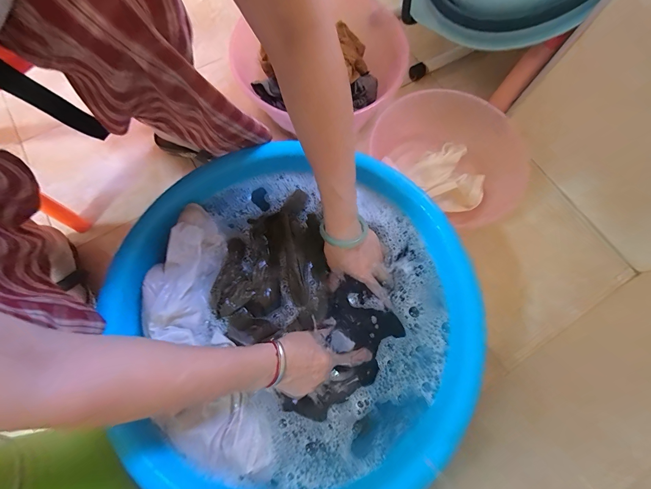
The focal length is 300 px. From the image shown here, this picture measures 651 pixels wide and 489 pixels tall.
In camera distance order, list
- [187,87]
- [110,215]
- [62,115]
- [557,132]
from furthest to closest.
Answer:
[557,132]
[110,215]
[62,115]
[187,87]

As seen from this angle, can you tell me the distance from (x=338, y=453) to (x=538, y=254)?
1.830 ft

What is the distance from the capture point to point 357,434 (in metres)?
0.382

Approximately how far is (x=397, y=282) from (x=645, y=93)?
578 mm

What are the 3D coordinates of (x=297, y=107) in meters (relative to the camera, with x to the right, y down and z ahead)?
(-0.029, -0.142, 0.311)

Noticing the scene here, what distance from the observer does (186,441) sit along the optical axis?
14.32 inches

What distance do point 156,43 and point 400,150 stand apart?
61.7 centimetres

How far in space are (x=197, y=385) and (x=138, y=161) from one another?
1.814ft

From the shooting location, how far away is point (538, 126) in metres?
0.820

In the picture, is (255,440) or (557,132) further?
(557,132)

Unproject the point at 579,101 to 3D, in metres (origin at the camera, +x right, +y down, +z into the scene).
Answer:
(0.582, -0.328, 0.688)

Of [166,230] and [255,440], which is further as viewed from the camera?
[166,230]

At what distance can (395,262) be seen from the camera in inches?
17.99

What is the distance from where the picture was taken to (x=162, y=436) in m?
0.359

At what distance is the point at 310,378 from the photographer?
38.9 cm

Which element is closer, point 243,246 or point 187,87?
point 187,87

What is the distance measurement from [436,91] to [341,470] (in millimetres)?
687

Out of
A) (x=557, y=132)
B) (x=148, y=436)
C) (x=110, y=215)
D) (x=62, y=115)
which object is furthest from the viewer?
(x=557, y=132)

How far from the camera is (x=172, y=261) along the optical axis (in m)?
0.403

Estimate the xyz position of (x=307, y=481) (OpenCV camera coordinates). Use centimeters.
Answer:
(-2.1, 28.8, 36.4)

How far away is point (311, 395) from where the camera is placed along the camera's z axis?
406 millimetres

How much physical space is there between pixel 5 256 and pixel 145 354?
176 millimetres

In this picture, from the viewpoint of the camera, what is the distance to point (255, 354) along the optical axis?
348 millimetres
